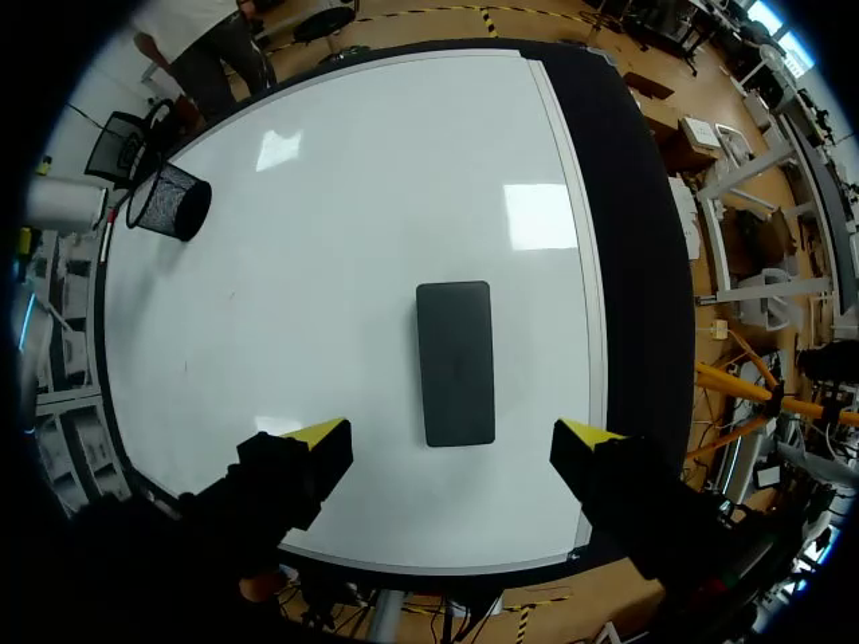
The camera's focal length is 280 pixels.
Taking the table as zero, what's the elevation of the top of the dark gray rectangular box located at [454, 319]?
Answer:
About 4.0 cm.
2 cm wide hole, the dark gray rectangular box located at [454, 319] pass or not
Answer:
No.
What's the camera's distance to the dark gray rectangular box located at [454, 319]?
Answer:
About 17.7 cm.
